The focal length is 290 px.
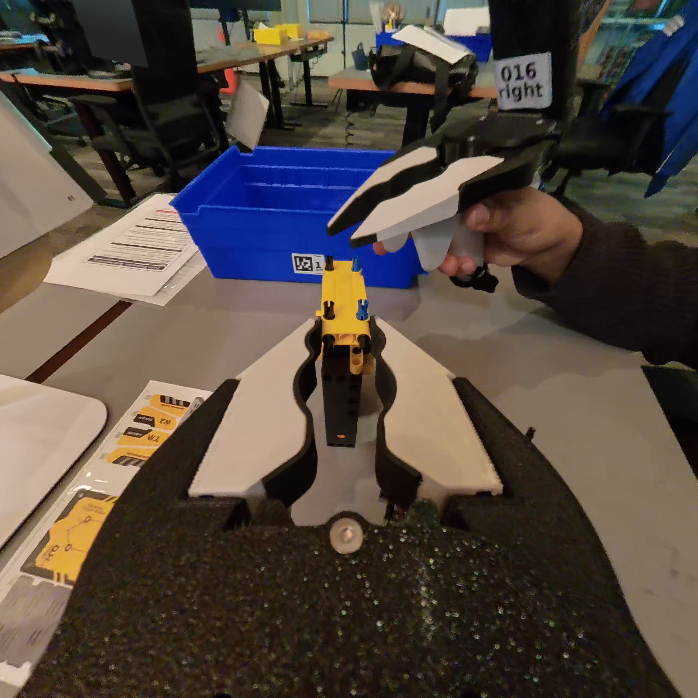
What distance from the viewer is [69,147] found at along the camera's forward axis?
9.396 ft

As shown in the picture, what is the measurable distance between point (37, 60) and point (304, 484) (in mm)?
2746

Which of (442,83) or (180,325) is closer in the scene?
(180,325)

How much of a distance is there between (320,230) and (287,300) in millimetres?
96

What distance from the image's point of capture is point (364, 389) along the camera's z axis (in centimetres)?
28.7

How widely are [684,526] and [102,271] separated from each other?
0.66 m

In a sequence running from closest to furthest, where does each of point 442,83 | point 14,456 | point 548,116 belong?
point 548,116
point 14,456
point 442,83

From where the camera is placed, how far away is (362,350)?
0.488 ft

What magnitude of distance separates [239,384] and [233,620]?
5.9 cm

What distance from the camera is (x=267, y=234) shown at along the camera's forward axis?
0.34 m

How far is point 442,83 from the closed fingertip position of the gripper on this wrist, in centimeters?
139.7

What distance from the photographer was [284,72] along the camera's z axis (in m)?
4.42

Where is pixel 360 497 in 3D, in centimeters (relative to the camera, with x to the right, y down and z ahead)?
(0.8, 11.3, 22.3)

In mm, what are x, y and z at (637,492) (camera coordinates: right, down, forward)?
(225, 111, 228)

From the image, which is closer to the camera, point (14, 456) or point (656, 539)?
point (656, 539)

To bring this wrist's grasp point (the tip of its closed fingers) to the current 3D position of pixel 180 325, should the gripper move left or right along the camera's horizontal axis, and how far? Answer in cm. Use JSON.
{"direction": "left", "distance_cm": 19.6}

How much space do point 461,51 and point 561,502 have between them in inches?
65.40

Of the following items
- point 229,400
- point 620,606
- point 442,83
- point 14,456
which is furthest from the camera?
point 442,83

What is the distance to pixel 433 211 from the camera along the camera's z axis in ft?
0.54

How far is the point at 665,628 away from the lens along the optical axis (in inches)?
6.96

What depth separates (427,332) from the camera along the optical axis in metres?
0.34

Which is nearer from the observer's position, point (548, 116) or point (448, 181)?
point (448, 181)

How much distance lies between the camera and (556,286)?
0.933 feet

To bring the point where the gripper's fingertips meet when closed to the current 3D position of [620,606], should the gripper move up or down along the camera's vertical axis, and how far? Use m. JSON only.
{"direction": "down", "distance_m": 0.056}

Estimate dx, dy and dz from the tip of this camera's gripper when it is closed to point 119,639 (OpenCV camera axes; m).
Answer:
(-0.032, 0.055, -0.112)

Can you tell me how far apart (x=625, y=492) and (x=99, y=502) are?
0.40m

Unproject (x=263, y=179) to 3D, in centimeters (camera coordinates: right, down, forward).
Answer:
(-13.9, -27.6, 47.6)
